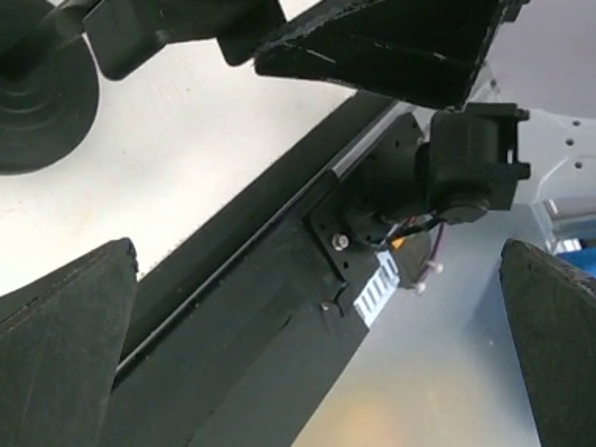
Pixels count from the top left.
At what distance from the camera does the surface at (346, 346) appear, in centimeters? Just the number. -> 51.4
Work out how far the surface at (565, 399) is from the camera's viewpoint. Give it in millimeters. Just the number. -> 110
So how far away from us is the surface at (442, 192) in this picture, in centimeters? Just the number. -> 46.0
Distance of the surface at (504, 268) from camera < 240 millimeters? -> yes
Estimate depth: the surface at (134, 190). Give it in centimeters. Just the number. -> 40.3
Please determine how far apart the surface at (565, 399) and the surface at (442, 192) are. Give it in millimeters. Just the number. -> 361
